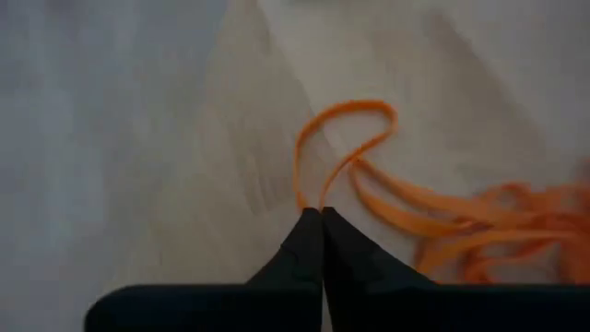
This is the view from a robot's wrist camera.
(1) Say whether point x=434, y=247 sits closer to the lens than point x=61, y=83 does.
Solution: yes
(2) Find the depth of point x=519, y=231.
Solution: roughly 11.5cm
(3) Give me the depth of point x=478, y=212.
Solution: roughly 11.9cm
